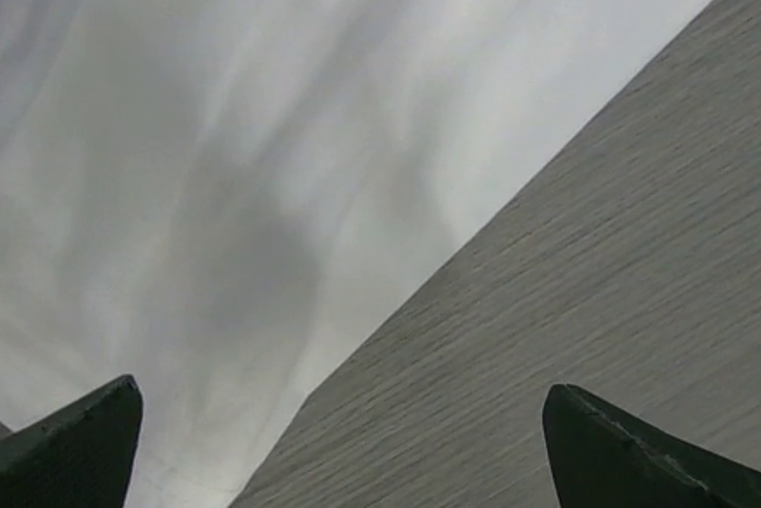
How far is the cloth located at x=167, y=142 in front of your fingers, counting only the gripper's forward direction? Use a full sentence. Moving straight along its axis, the tool tip reaches the level of the cloth located at x=167, y=142 after 1.9 in.
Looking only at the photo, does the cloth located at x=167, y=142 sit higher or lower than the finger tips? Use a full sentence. The cloth located at x=167, y=142 is higher in the photo.
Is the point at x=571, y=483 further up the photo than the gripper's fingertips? No.
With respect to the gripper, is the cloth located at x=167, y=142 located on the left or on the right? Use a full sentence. To bring the tool in line with the cloth located at x=167, y=142, nudge it left.
